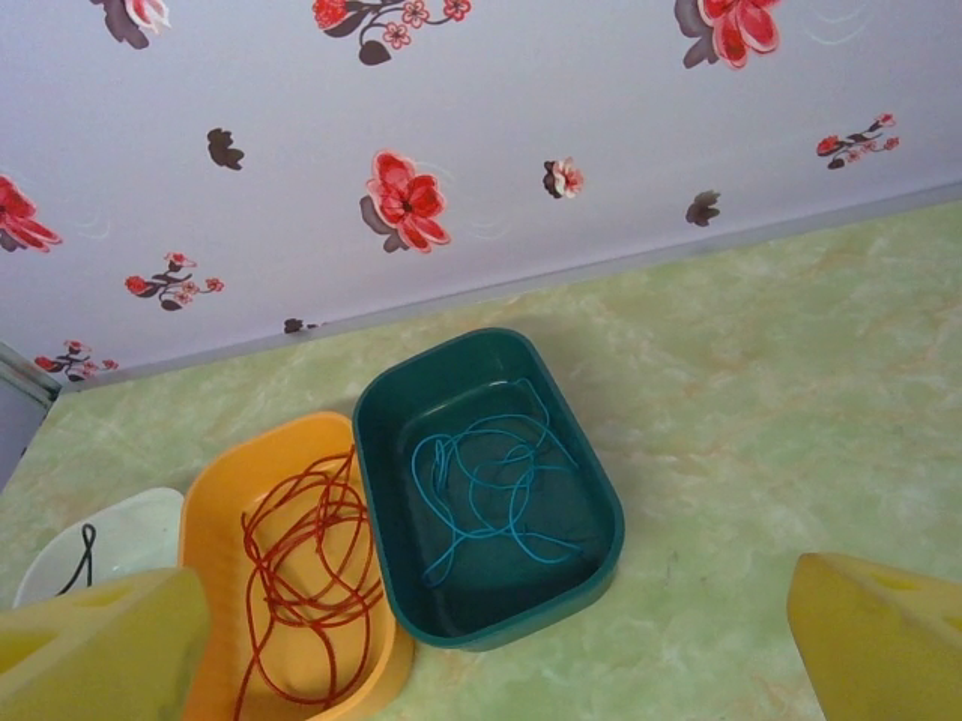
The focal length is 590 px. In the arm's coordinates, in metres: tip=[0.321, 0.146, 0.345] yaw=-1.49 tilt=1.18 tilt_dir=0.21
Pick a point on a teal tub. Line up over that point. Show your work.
Teal tub: at (513, 619)
Going straight down, the gripper lands: below the picture
Error right in the picture ≈ -0.074 m
Error up in the picture ≈ 0.084 m
Picture right, in the arm's axes = (cos(yaw), sin(yaw)) = (cos(-1.49), sin(-1.49)) = (0.081, -0.997)
Picture up, in the arm's axes = (-sin(yaw), cos(yaw)) = (0.997, 0.081)
Move = error right × picture right + error up × picture up = -0.074 × (0.081, -0.997) + 0.084 × (0.997, 0.081) = (0.078, 0.081) m
Goal = tip + move = (0.321, 0.146) + (0.078, 0.081) = (0.399, 0.227) m
Distance to move = √(0.078² + 0.081²) = 0.112 m
Lined up before moving (within 0.02 m)? 0.112 ≥ 0.02, so no
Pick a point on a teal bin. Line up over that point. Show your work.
Teal bin: at (451, 347)
Going straight down, the gripper lands: below the picture
Error right in the picture ≈ -0.117 m
Error up in the picture ≈ 0.314 m
Picture right, in the arm's axes = (cos(yaw), sin(yaw)) = (cos(-1.49), sin(-1.49)) = (0.081, -0.997)
Picture up, in the arm's axes = (-sin(yaw), cos(yaw)) = (0.997, 0.081)
Move = error right × picture right + error up × picture up = -0.117 × (0.081, -0.997) + 0.314 × (0.997, 0.081) = (0.304, 0.142) m
Goal = tip + move = (0.321, 0.146) + (0.304, 0.142) = (0.625, 0.288) m
Distance to move = √(0.304² + 0.142²) = 0.336 m
Lined up before moving (within 0.02 m)? 0.336 ≥ 0.02, so no
